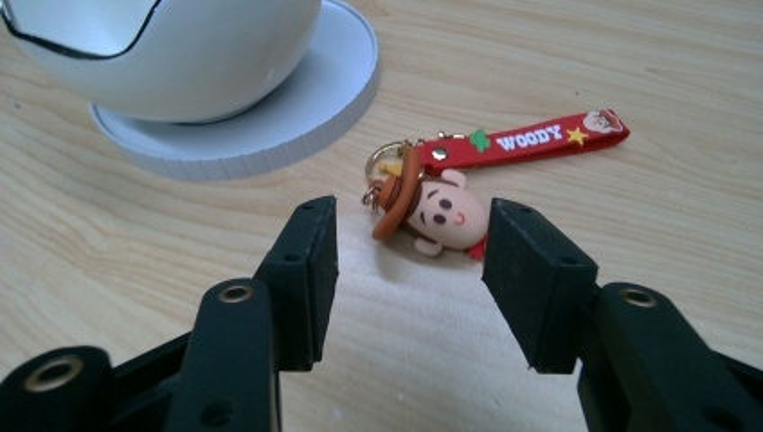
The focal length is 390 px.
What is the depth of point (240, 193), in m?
0.19
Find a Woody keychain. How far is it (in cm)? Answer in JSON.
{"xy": [425, 200], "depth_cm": 15.4}
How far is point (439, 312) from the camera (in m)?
0.15
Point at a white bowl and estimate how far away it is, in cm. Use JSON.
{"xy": [168, 60], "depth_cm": 14.1}
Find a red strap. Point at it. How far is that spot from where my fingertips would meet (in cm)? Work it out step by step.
Where the fingertips would meet: pixel (411, 238), depth ≈ 11.2 cm
Red strap: pixel (592, 130), depth ≈ 19.0 cm
Ahead = object depth - fingertip depth = 19.0 - 11.2 = 7.8 cm
Right of the fingertips ≈ 9.5 cm
Down from the fingertips ≈ -4.8 cm
Total distance = √(ahead² + right² + down²) = √(7.8² + 9.5² + (-4.8)²) = 13.2 cm
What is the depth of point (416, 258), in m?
0.17
